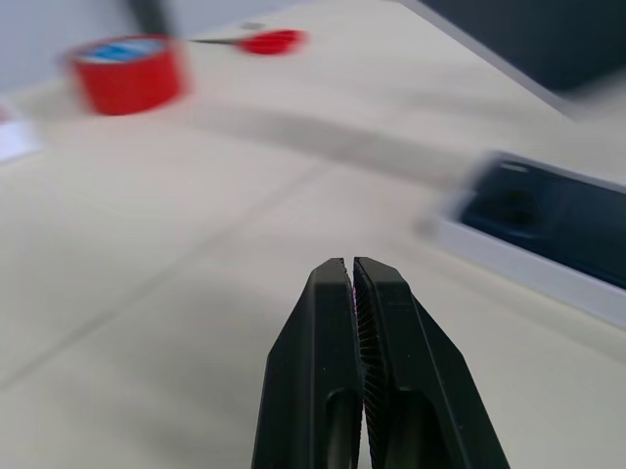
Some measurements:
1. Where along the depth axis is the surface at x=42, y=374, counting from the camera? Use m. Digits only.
0.178
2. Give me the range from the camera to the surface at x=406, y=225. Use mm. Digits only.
236
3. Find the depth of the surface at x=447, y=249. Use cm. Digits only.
22.0
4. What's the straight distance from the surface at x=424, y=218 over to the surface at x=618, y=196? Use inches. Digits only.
4.5
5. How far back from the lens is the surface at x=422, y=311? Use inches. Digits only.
2.8
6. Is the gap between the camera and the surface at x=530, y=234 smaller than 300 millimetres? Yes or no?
Yes
